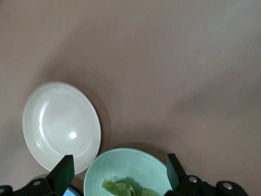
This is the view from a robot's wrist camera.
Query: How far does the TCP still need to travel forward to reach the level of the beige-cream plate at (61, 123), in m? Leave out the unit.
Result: 0.187
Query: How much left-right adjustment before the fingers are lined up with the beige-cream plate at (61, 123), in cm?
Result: left 14.3
